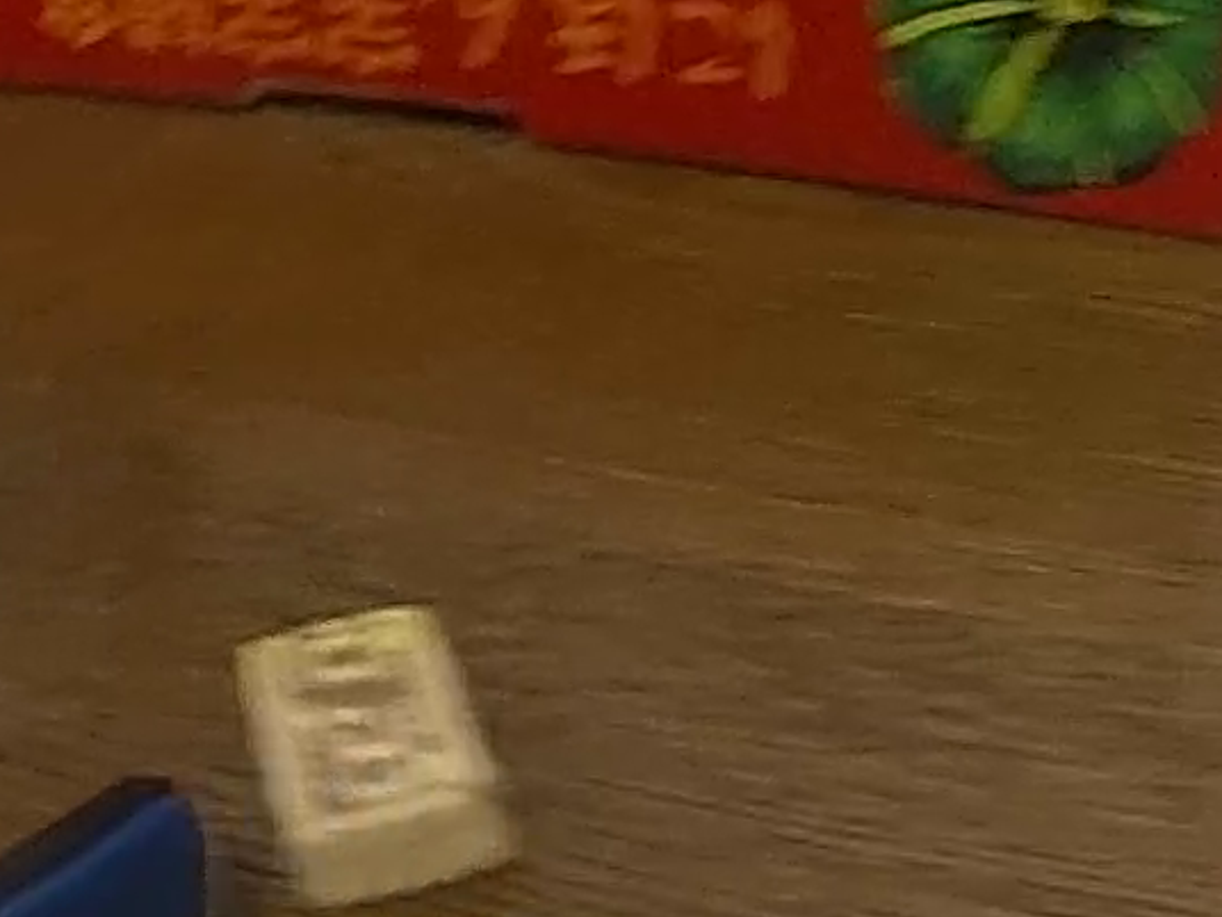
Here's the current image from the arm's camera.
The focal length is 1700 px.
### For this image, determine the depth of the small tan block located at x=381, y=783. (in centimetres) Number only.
16.6

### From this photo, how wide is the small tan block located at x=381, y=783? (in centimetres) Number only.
2.3

